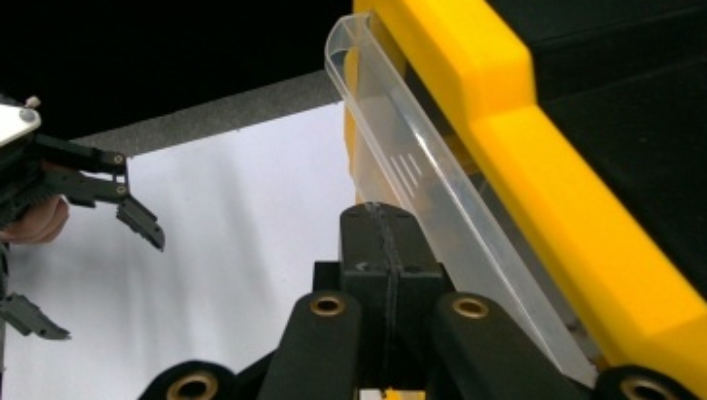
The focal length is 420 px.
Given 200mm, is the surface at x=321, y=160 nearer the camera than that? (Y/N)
N
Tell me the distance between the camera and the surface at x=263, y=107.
About 1240mm
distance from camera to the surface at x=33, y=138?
About 252mm
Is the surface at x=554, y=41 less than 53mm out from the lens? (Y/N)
N
